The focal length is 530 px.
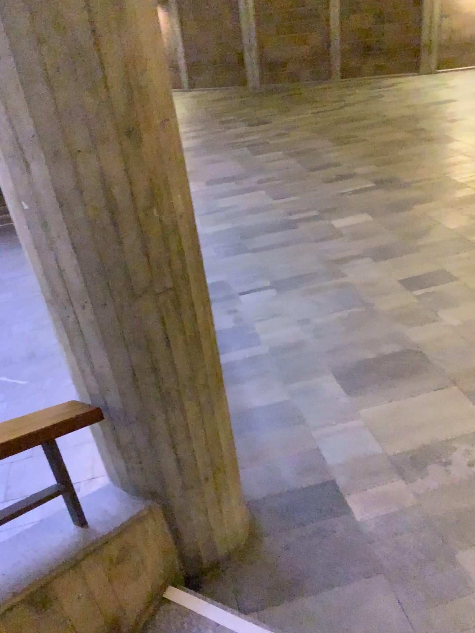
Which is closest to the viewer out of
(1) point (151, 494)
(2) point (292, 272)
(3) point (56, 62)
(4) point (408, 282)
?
(3) point (56, 62)

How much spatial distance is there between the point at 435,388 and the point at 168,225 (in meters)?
2.15

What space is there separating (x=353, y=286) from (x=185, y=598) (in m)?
2.73

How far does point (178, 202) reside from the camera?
58.3 inches

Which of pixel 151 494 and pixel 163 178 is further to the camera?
pixel 151 494

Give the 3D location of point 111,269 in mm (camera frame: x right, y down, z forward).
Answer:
(-343, -110, 1439)

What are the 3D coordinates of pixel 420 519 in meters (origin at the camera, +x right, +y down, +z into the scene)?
(0.81, 0.92, 2.31)

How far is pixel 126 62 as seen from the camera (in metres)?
1.24

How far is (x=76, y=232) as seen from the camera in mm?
1366

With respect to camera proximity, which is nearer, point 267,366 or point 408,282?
point 267,366

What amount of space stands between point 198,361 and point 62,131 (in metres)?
0.84

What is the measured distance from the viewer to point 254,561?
223cm

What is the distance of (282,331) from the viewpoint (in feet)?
12.2

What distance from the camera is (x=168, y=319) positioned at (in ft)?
5.13

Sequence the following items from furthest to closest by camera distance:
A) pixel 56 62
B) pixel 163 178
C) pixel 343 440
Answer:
pixel 343 440 → pixel 163 178 → pixel 56 62

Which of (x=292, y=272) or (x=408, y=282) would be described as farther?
(x=292, y=272)

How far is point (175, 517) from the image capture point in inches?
78.5

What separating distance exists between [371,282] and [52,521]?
309 centimetres

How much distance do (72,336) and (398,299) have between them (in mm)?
2844

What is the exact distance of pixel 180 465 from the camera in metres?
1.87

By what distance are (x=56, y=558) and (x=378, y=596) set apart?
1.26 m

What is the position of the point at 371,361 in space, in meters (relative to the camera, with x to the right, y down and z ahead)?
(0.85, 0.32, 3.30)

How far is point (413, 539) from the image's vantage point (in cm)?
224
